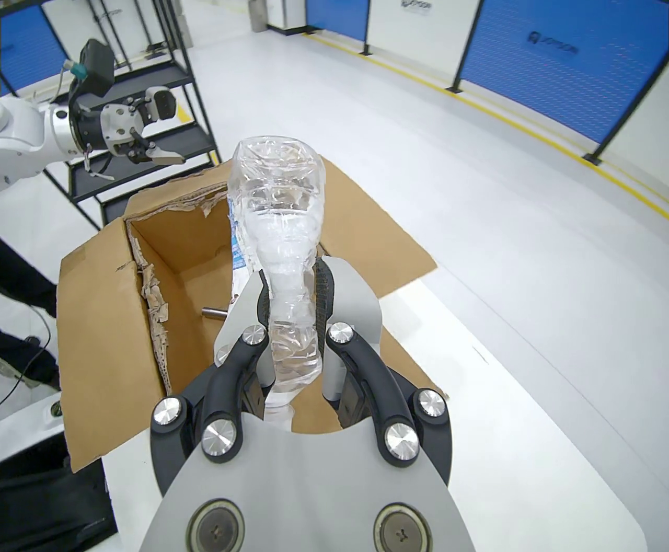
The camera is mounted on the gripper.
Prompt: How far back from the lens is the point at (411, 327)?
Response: 44 cm or so.

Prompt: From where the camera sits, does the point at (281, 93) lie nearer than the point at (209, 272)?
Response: No

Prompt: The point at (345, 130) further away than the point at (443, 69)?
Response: No

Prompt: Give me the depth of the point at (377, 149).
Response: It's roughly 185 cm from the lens.

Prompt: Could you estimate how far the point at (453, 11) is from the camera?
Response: The camera is 210 cm from the point at (453, 11).

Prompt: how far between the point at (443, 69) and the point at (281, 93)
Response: They're about 172 cm apart.

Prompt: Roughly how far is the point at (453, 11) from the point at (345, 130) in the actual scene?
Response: 169 cm or so.

